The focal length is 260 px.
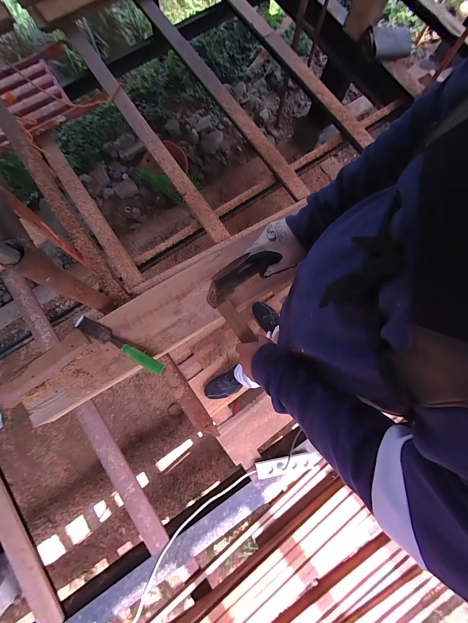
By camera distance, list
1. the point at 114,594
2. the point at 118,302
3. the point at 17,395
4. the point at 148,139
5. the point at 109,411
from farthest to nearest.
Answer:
the point at 109,411, the point at 148,139, the point at 114,594, the point at 118,302, the point at 17,395

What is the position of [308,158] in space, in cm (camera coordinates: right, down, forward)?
(46.8, -96.8, 165.3)

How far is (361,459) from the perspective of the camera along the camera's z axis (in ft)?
1.035

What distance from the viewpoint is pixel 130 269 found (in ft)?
4.526

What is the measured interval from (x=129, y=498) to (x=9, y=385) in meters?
0.950

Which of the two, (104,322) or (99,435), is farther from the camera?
(99,435)

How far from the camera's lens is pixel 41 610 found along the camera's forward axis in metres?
1.208

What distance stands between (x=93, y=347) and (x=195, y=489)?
2032mm

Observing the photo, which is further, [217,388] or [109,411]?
[109,411]

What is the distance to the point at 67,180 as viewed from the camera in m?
1.448

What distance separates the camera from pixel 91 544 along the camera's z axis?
210.2 centimetres

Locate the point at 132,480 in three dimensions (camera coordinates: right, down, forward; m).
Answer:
(-0.469, 0.778, 1.234)

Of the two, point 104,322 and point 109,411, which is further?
point 109,411

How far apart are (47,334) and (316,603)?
5.822ft

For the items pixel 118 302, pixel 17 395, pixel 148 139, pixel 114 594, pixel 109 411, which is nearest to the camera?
pixel 17 395

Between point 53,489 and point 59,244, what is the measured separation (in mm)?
2436

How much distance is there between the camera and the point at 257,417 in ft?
4.130

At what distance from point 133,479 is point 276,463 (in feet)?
2.165

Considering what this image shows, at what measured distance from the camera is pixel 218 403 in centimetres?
126.5

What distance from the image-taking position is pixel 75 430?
2.199 meters

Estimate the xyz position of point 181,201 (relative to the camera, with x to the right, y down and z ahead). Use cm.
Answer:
(-50.1, -105.0, 246.1)

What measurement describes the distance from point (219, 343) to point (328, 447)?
3.296 ft

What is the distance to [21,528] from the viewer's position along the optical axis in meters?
1.237
